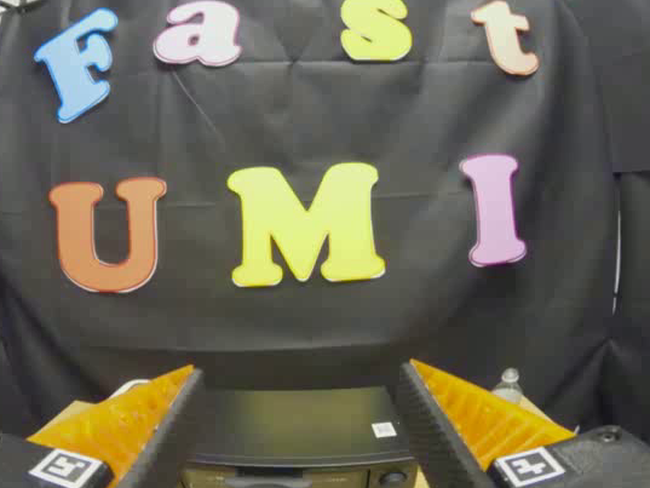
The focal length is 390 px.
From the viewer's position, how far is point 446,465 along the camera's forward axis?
88 mm

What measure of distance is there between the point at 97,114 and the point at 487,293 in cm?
112.0

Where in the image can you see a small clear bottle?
[510,383]

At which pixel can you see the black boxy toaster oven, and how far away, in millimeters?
(293, 470), 415 millimeters

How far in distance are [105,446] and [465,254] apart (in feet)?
2.972

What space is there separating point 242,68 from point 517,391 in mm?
1013

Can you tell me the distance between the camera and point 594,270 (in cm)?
91.0

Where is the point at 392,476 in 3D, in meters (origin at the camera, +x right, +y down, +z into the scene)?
(0.091, 0.346, 0.409)

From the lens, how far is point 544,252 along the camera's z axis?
3.009 ft

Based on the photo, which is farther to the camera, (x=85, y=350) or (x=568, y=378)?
(x=568, y=378)

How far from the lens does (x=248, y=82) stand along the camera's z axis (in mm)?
859

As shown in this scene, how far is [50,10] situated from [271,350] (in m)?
1.336

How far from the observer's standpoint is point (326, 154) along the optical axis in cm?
88.2

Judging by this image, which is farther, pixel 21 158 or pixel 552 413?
pixel 552 413

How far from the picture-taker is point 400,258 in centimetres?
89.3

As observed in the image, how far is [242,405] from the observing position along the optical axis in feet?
1.898

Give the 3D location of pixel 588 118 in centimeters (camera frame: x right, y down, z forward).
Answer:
(78.4, -40.1, 88.6)

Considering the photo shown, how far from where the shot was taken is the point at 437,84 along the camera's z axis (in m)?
0.892
